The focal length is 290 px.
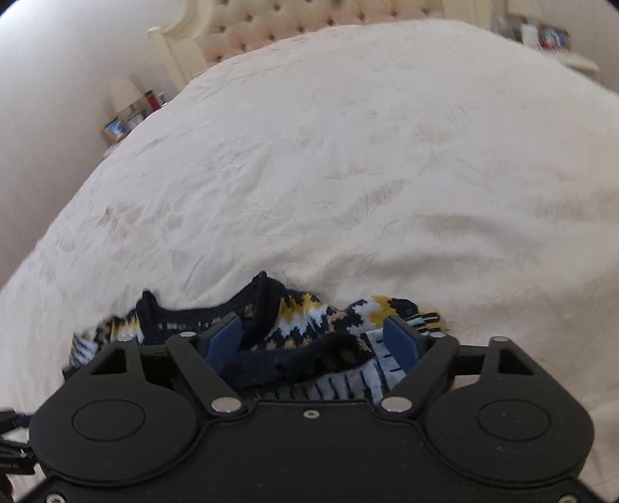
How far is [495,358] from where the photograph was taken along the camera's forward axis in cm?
7.4

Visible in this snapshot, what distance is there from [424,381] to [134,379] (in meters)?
0.08

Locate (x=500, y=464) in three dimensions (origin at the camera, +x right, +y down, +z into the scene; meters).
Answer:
(0.035, 0.038, 0.035)

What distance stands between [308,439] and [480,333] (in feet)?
0.59

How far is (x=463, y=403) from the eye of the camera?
0.06 m

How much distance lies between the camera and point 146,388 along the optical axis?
5.8cm

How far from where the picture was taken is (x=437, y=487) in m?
0.03

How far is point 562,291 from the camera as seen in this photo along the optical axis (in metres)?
0.16

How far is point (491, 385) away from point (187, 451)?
7.1 cm

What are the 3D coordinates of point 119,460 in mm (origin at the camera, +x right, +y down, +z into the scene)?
(-36, 37, 34)

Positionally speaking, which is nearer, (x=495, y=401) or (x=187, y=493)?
(x=187, y=493)

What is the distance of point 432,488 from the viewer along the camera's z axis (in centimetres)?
3.4

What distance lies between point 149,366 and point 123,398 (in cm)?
2.7

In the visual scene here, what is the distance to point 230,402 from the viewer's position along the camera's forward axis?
0.193ft

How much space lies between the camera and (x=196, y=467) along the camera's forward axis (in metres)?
0.04
